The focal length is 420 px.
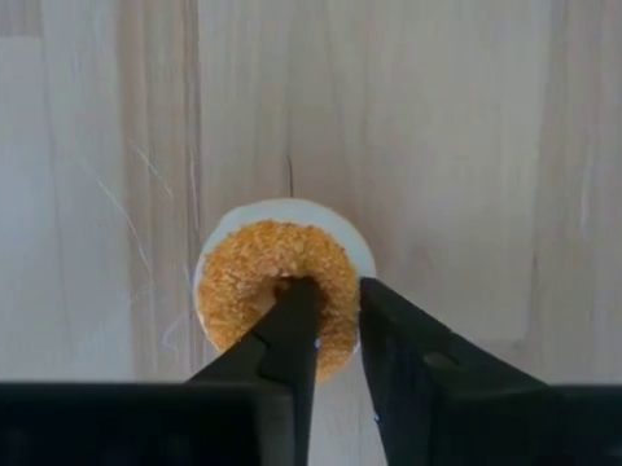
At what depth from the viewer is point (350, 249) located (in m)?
0.10

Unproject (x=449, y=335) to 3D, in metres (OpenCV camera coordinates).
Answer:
(0.024, 0.018, 0.074)

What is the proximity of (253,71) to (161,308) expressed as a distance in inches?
2.86

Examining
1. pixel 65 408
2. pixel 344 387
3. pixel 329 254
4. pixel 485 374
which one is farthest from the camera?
pixel 344 387

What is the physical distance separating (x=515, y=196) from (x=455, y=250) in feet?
0.07

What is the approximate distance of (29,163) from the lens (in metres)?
0.12

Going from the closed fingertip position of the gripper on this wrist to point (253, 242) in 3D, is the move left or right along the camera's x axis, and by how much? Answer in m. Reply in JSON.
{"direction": "left", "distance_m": 0.022}

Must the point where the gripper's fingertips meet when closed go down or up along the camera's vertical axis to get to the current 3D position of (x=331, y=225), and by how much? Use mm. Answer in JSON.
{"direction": "up", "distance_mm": 20}

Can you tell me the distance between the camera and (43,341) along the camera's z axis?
0.13 meters

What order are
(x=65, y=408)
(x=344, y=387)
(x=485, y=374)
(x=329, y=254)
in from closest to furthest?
(x=65, y=408) < (x=485, y=374) < (x=329, y=254) < (x=344, y=387)

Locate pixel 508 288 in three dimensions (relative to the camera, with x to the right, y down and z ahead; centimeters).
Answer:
(5.4, 1.5, 11.6)

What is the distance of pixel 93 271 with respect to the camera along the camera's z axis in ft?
0.40

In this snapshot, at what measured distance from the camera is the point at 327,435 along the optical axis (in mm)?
123

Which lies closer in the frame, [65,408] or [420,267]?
[65,408]

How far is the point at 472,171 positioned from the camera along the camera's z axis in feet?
0.37

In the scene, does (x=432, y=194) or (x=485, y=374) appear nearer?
(x=485, y=374)

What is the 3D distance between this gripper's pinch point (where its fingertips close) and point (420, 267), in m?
0.03

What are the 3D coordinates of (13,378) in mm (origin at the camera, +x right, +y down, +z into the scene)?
(-93, 46, 128)

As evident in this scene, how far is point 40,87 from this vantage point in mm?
118

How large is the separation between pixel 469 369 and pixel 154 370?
0.316 ft

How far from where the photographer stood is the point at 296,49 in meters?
0.11

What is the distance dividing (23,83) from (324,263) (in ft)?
0.33

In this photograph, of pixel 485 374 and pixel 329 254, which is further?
pixel 329 254

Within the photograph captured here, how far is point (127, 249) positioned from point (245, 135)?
48mm

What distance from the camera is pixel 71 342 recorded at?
0.13m

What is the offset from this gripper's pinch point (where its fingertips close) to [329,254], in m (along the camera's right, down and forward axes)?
(-0.004, -0.013, -0.009)
